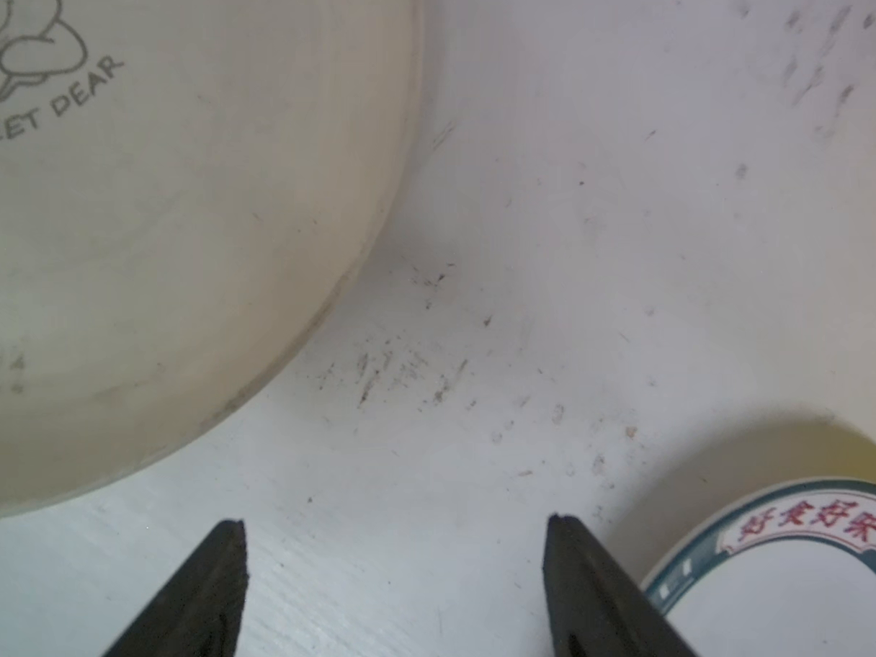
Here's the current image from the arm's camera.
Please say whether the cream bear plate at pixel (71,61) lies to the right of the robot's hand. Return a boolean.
false
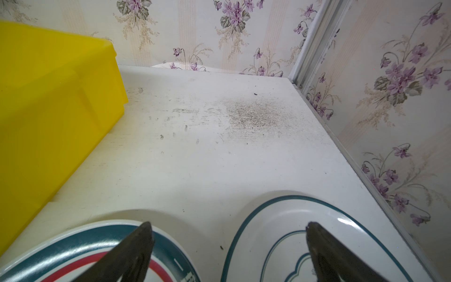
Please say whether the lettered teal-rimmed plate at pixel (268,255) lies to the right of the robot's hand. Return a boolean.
true
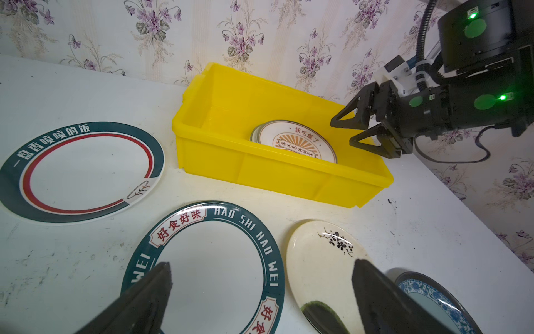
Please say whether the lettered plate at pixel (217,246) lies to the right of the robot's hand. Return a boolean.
false
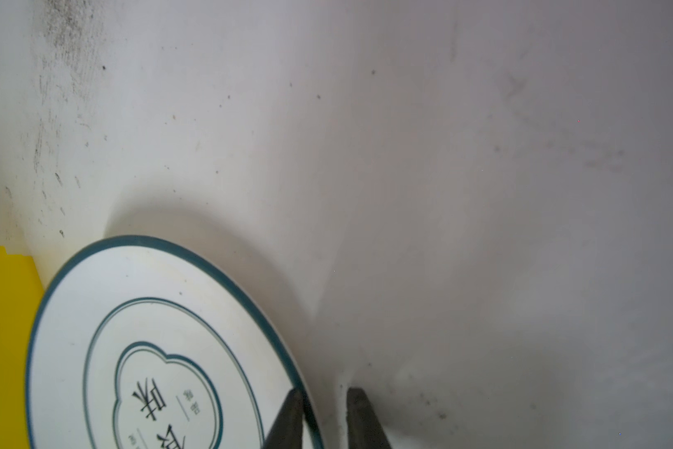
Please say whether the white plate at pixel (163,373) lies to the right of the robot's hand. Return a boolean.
false
